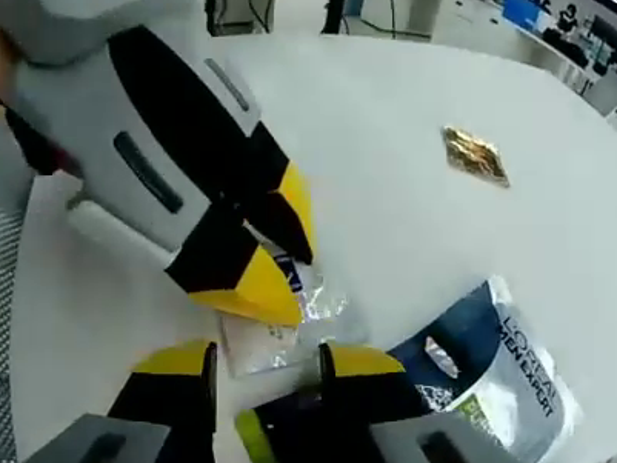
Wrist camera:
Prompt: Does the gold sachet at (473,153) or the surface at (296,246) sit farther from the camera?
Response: The more distant is the gold sachet at (473,153).

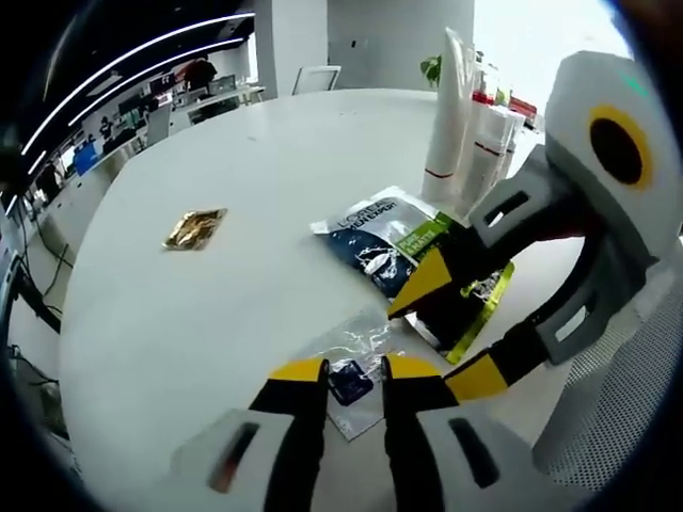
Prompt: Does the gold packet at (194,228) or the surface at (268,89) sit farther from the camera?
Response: The more distant is the surface at (268,89).

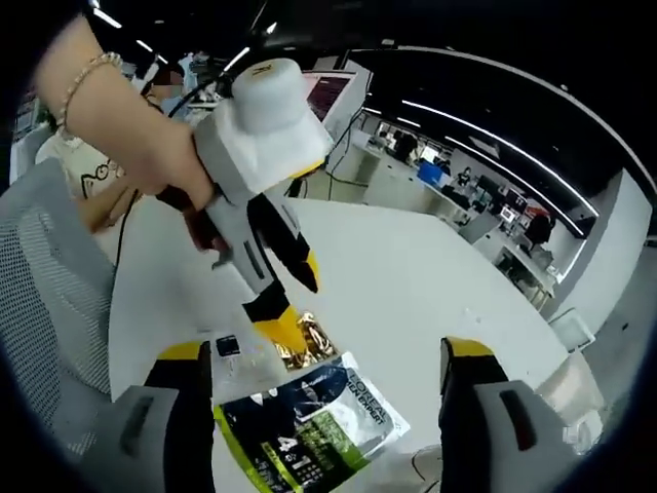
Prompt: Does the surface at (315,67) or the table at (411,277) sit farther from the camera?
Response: The more distant is the surface at (315,67).

